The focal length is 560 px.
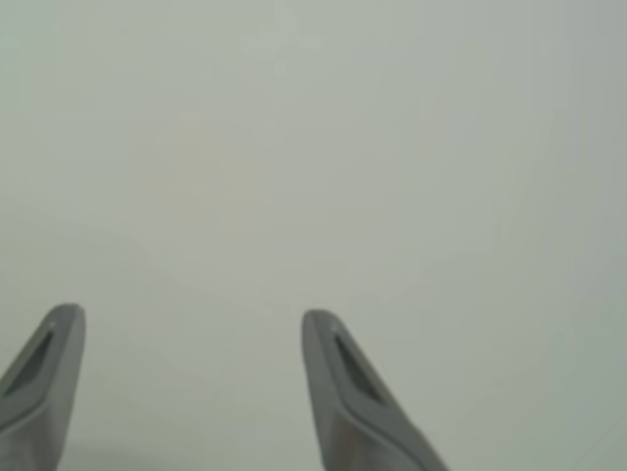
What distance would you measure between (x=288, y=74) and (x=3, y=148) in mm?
238

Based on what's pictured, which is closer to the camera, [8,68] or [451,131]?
[8,68]

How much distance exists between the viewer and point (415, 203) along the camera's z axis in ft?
1.796

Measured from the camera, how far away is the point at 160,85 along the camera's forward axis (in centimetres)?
43.5

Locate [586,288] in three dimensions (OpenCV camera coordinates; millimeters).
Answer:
(283, 58, 644)

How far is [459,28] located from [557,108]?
122 mm

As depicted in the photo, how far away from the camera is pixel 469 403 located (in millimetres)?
680

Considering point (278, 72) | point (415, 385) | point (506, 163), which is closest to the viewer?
point (278, 72)

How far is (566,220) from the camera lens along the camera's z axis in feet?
1.962

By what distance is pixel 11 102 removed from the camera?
0.406m

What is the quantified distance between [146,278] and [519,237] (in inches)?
14.44

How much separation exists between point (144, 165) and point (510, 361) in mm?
464

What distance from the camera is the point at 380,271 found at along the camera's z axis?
1.871 ft

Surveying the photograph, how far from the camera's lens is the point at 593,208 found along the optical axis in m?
0.598

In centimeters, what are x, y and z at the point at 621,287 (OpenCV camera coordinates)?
(32.3, 5.8, 65.7)

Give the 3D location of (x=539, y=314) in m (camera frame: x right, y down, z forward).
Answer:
(0.237, 0.087, 0.644)

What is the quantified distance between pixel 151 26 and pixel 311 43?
12.5cm

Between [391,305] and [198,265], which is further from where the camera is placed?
[391,305]

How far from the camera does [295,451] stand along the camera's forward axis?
25.54 inches

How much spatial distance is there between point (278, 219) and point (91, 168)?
17.3cm

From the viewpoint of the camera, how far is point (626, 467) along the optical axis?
2.563 ft

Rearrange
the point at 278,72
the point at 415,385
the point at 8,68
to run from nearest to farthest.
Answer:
the point at 8,68
the point at 278,72
the point at 415,385
